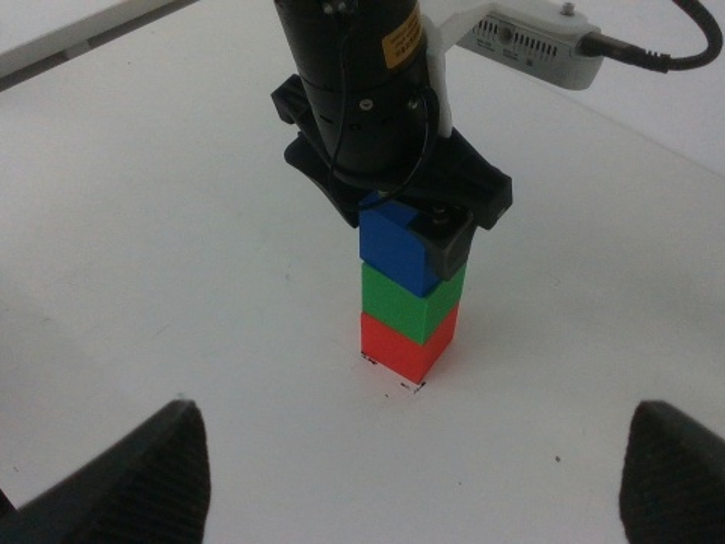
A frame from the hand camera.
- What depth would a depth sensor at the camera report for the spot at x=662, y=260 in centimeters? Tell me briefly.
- Approximately 58.1 cm.
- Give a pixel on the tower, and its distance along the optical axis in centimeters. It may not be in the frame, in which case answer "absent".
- x=410, y=295, 41.4 cm
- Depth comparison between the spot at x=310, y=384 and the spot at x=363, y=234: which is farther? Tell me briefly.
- The spot at x=310, y=384 is the farther one.
